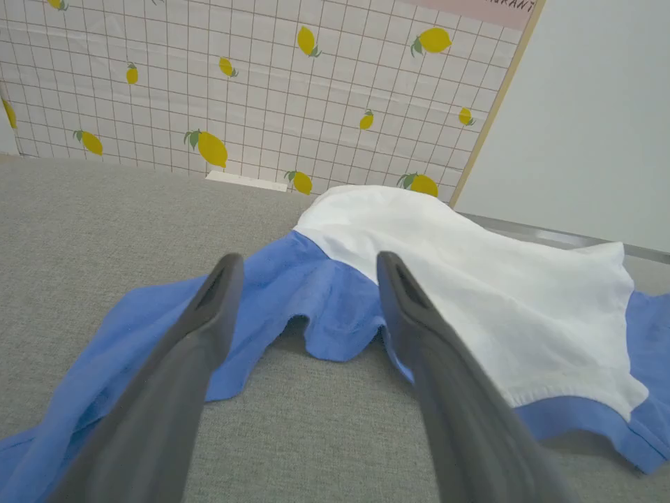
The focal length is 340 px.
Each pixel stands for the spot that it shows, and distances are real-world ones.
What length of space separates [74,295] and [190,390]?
0.216 metres

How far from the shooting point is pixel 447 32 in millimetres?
749

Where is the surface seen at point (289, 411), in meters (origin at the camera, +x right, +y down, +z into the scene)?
(-0.026, 0.092, 0.196)

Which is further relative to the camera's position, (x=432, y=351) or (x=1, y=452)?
(x=1, y=452)

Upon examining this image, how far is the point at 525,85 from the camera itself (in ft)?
3.180

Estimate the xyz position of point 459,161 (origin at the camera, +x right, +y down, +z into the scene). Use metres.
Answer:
(0.323, -0.236, 0.919)

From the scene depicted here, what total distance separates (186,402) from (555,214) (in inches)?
54.76

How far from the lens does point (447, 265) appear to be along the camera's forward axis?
0.936ft

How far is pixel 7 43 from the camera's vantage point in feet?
2.275

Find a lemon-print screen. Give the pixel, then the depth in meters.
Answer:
(243, 91), 0.796 meters

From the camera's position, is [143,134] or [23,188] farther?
[143,134]

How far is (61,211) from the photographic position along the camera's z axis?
0.292m

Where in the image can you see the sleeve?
[145, 350]

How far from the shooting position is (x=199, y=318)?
0.078 m

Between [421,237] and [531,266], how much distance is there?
91 mm

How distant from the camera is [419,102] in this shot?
32.69 inches

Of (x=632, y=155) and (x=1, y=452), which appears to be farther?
(x=632, y=155)

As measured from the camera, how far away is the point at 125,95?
786 mm

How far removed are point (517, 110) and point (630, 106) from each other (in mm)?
323
